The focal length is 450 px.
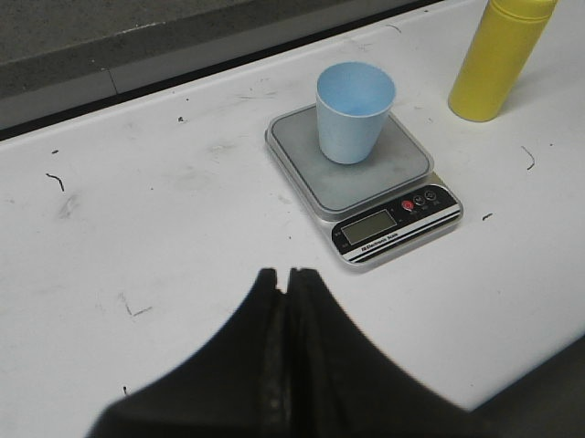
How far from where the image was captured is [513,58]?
0.482m

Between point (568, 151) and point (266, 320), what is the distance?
0.564m

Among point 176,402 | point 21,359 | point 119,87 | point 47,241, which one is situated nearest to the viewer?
point 176,402

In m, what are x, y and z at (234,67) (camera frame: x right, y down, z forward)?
(-0.082, -0.184, 0.629)

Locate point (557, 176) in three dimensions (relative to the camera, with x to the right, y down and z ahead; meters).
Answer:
(0.302, -0.025, 0.517)

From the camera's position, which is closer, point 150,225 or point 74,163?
point 150,225

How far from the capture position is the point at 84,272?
43.3 cm

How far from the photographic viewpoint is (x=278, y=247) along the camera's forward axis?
45.3 cm

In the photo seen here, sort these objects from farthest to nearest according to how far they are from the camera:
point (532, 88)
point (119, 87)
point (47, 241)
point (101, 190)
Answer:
point (532, 88), point (119, 87), point (101, 190), point (47, 241)

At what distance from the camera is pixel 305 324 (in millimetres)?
92

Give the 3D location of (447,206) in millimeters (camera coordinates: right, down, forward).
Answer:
(159, 8, 463)

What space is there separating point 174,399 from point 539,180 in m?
0.542

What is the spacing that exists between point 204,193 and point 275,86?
0.633 ft

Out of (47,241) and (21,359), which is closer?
(21,359)

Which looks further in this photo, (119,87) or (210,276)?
(119,87)

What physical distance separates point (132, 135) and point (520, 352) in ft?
1.527

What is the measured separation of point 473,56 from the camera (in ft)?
1.683

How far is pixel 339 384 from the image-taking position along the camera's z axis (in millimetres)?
68

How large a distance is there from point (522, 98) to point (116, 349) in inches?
22.10

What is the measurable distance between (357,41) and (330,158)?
0.273 m

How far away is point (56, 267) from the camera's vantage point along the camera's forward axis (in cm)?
43.5

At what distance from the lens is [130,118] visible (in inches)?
21.78

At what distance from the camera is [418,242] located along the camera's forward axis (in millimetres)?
446
